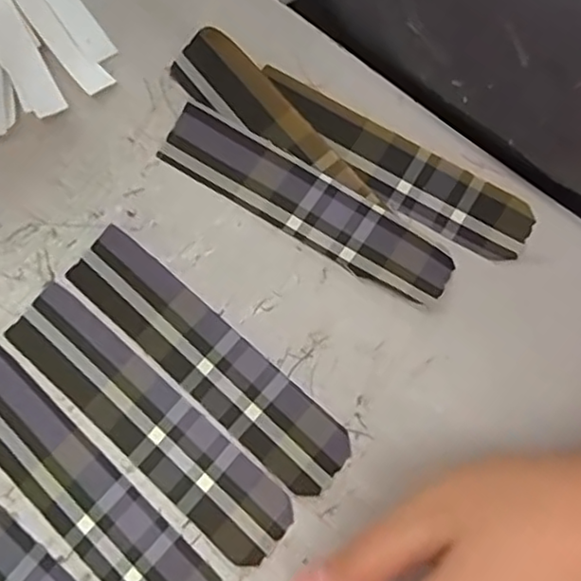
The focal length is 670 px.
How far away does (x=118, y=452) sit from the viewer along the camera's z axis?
287 millimetres

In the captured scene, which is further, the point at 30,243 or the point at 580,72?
the point at 30,243

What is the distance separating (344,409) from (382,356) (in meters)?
0.03

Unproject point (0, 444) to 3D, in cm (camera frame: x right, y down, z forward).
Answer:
(-11.9, 6.1, 29.2)

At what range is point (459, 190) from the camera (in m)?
0.30

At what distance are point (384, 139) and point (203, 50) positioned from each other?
0.10 meters

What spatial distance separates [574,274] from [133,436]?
19.8 cm

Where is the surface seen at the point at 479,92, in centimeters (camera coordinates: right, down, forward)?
(7.3, -7.7, 25.1)

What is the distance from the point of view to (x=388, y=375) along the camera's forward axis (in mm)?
287

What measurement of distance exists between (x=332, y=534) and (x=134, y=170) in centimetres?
17.8

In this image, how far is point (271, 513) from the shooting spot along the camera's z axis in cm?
28.0

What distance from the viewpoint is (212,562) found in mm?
278

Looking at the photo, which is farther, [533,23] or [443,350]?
[443,350]

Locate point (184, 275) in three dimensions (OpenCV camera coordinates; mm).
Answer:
(-47, -8, 301)

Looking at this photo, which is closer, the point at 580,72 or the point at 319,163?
the point at 580,72

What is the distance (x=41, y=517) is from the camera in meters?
0.28

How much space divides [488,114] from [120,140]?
168mm

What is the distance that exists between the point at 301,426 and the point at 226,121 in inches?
5.52

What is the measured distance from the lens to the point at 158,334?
0.30 meters

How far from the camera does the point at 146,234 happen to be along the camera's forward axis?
0.30 metres

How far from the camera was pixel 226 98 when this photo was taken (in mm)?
309
